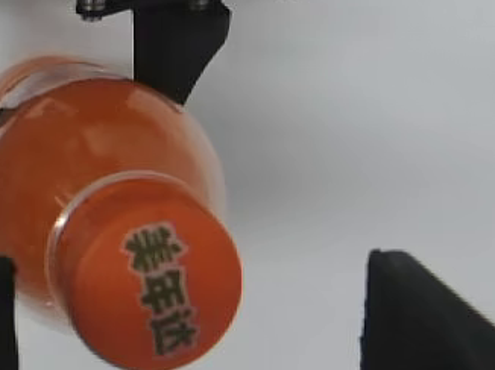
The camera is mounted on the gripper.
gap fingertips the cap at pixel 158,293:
0.9 centimeters.
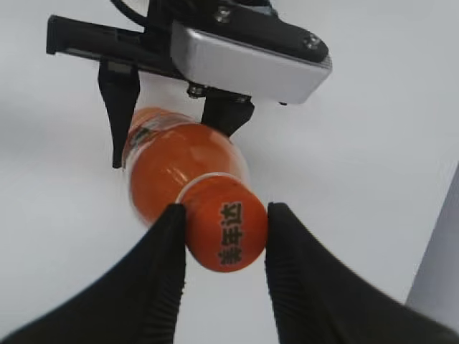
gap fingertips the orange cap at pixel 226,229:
1.2 centimeters.
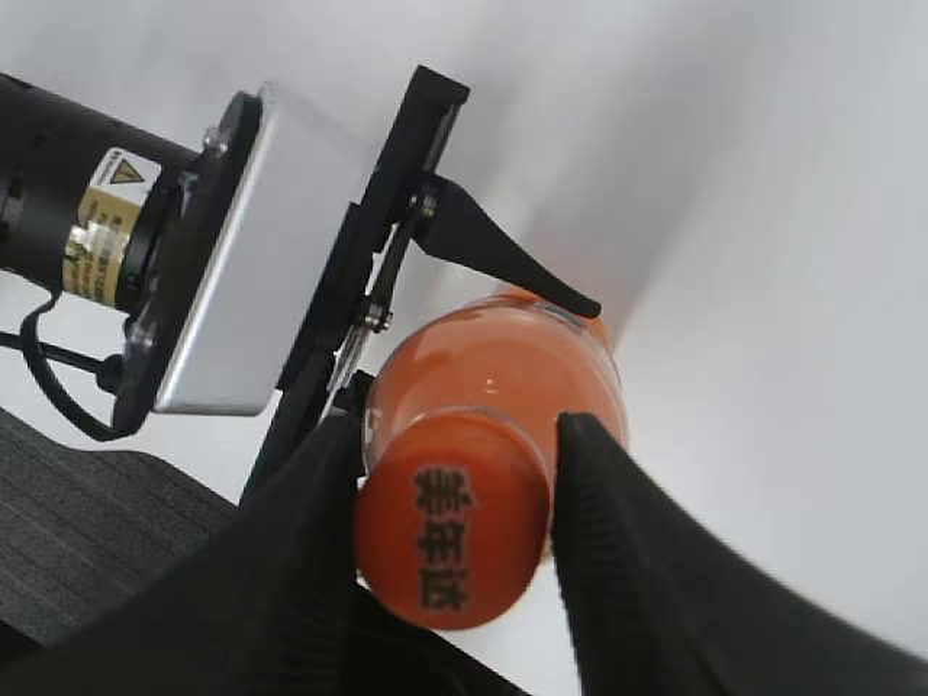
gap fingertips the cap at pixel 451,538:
2.0 centimeters.
